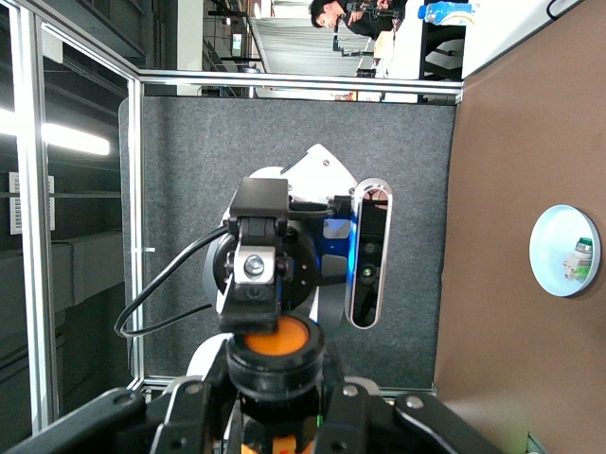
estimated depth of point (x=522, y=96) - 0.9 m
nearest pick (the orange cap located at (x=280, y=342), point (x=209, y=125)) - the orange cap located at (x=280, y=342)
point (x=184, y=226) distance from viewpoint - 1.5 m
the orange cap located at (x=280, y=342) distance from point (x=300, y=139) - 1.3 m
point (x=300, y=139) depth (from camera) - 1.4 m
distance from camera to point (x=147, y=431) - 0.1 m
